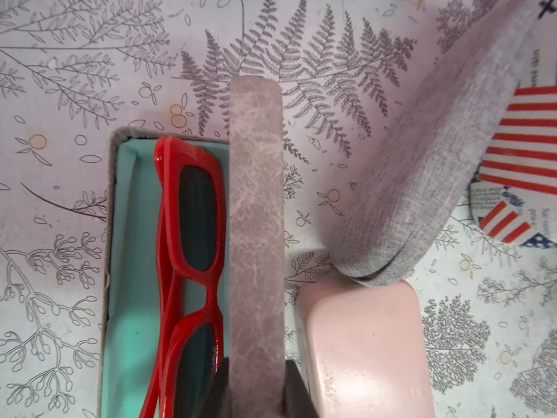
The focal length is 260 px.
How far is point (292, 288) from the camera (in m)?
0.167
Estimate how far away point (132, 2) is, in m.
0.153
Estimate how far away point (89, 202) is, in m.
0.151
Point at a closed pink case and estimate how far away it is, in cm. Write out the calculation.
Location: (366, 363)
Endpoints: (306, 368), (426, 354)
Apparent span = √((426 - 306)² + (368 - 354)²) = 121 px
Physical span ≈ 6.9 cm
Depth = focal length · physical span / apparent span = 260 · 6.9 / 121 = 14.8 cm
